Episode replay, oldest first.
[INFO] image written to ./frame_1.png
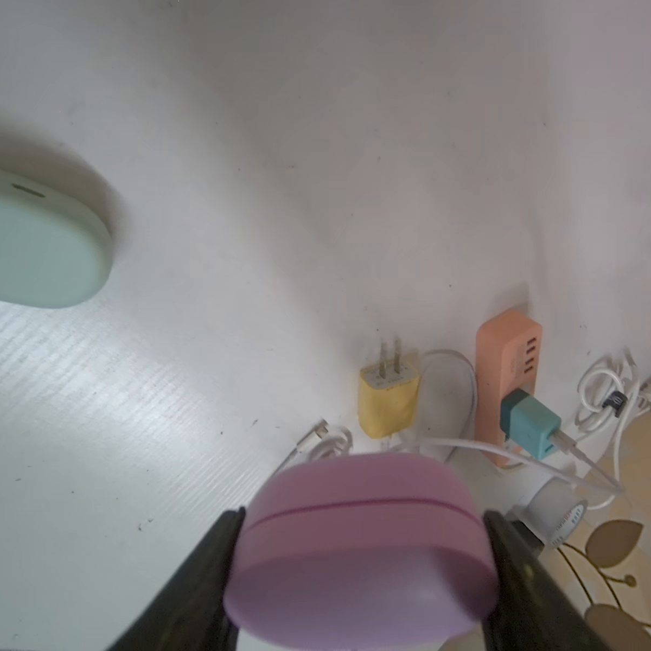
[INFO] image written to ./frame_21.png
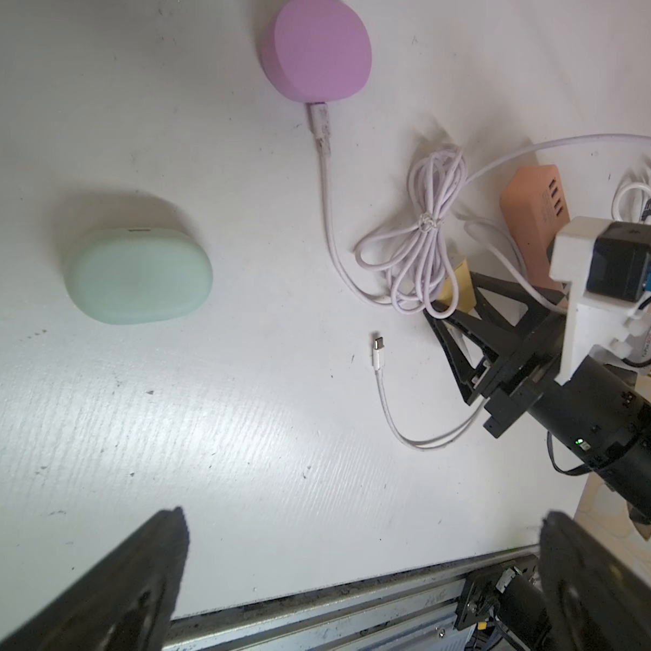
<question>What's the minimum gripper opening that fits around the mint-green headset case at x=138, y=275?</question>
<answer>approximately 3.9 centimetres</answer>
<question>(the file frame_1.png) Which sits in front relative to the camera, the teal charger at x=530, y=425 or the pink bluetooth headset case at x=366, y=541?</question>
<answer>the pink bluetooth headset case</answer>
